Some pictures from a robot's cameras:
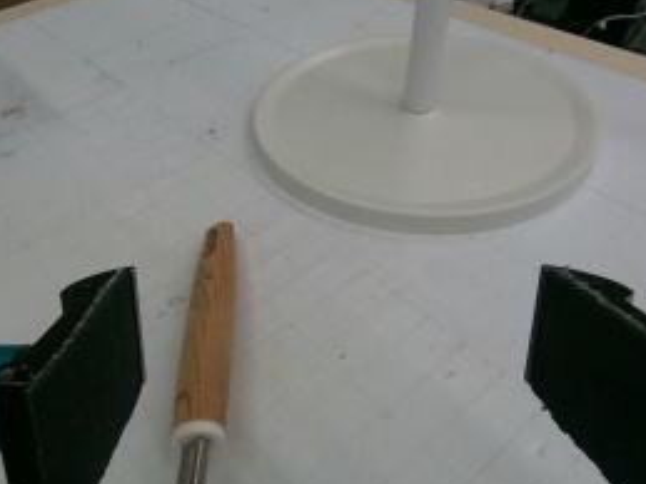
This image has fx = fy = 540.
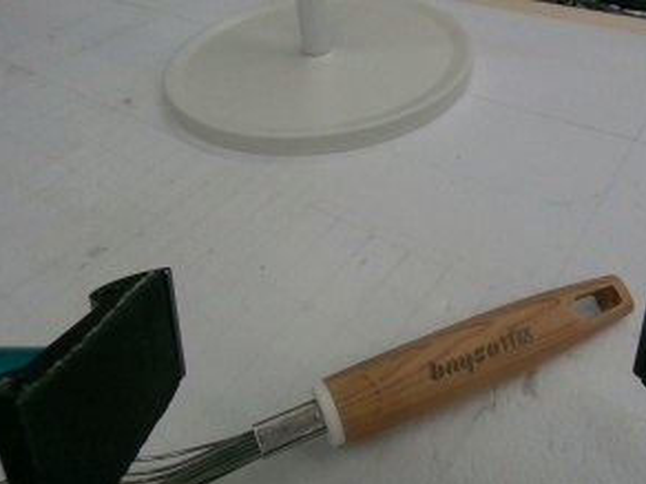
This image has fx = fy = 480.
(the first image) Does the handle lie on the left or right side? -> left
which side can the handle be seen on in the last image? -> right
